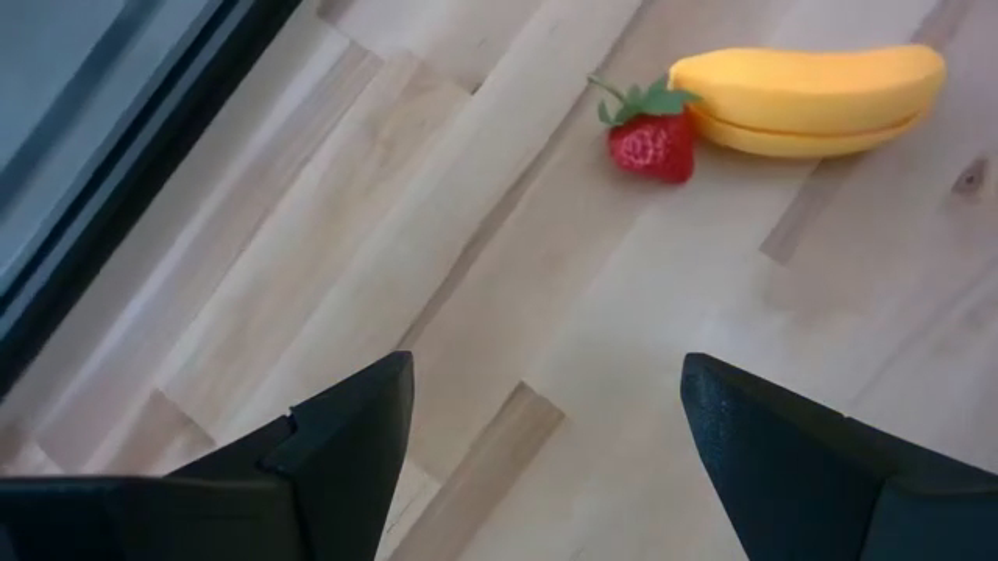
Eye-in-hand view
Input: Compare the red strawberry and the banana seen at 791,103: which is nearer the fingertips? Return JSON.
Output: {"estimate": "red strawberry"}
